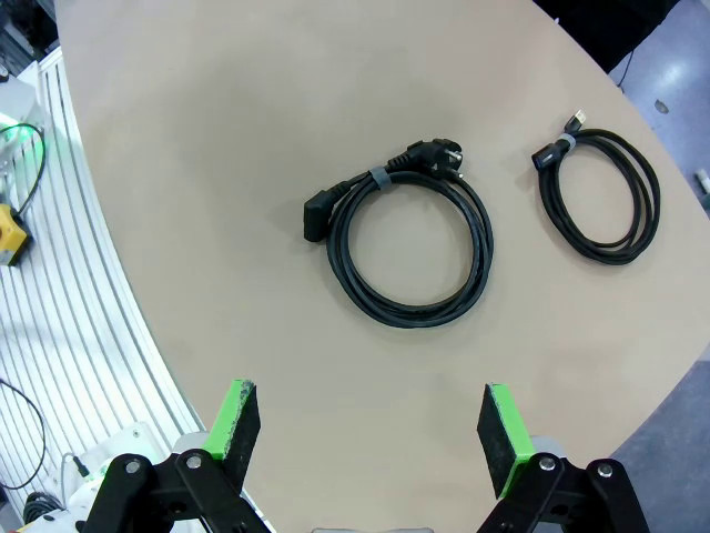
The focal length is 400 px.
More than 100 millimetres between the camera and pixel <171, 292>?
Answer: Yep
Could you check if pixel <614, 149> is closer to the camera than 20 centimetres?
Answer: Nope
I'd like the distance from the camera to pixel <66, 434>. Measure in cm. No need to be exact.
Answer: I'd say 48 centimetres.
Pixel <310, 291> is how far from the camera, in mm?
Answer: Approximately 357 millimetres.
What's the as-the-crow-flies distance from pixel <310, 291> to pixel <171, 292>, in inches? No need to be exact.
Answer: I get 5 inches.
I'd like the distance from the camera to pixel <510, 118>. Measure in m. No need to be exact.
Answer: It's 0.38 metres away.
